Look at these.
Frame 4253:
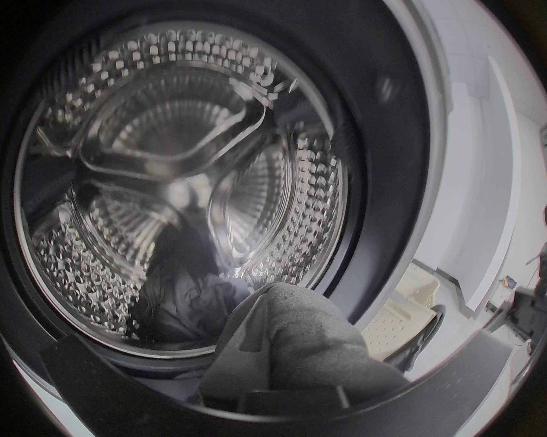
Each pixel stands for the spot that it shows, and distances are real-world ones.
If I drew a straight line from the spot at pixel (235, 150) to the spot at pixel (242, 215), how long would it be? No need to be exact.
It's about 153 millimetres.
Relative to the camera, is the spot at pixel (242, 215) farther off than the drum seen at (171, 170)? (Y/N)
Y.
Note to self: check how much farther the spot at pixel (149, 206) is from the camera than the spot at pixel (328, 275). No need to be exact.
Just about 70 millimetres.
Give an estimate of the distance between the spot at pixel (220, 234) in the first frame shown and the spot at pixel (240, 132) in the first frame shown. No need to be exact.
Roughly 223 millimetres in a straight line.
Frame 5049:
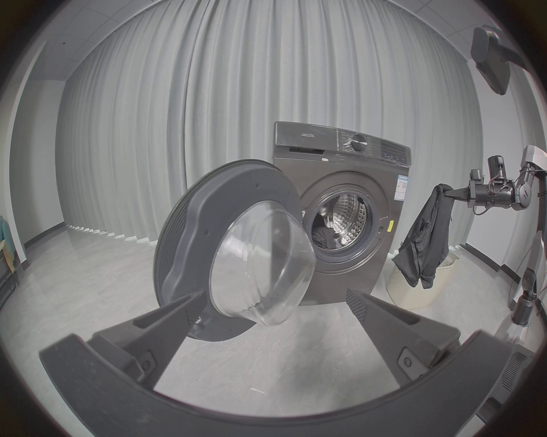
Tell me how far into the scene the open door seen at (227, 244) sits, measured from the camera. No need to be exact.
242 millimetres from the camera.
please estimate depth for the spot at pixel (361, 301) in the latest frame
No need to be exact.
That's 80 millimetres.
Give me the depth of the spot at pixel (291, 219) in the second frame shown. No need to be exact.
371 millimetres or so.
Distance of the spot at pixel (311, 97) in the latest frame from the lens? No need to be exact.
I'd say 850 millimetres.
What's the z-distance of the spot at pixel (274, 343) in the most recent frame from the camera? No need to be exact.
Maybe 525 millimetres.
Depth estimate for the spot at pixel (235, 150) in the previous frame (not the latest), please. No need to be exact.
Estimated at 276 millimetres.
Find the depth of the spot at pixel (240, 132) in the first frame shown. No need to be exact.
I'd say 267 millimetres.
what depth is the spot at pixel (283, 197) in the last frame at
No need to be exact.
372 millimetres or so.
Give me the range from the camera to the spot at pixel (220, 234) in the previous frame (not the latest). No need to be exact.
About 320 millimetres.
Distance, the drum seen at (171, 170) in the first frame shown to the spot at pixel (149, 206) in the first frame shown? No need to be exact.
Roughly 86 millimetres.
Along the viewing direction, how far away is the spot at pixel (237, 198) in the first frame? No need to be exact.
Maybe 329 millimetres.
